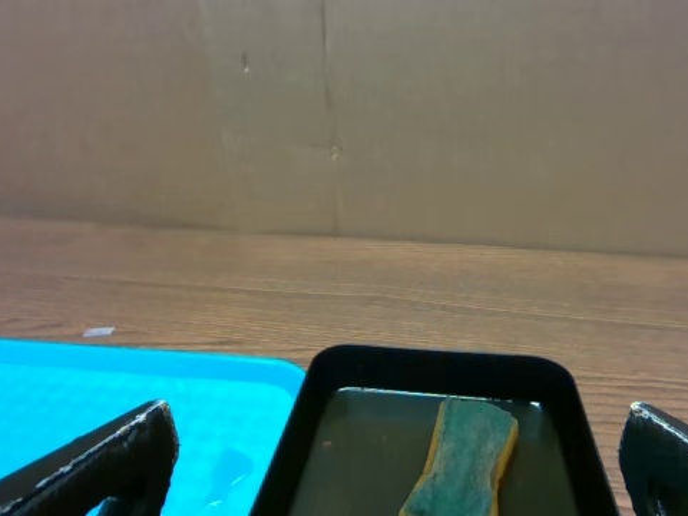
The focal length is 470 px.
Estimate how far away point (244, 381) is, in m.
0.38
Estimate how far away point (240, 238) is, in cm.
65.5
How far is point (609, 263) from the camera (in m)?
0.59
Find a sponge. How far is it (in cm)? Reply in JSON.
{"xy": [475, 436], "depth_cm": 29.2}
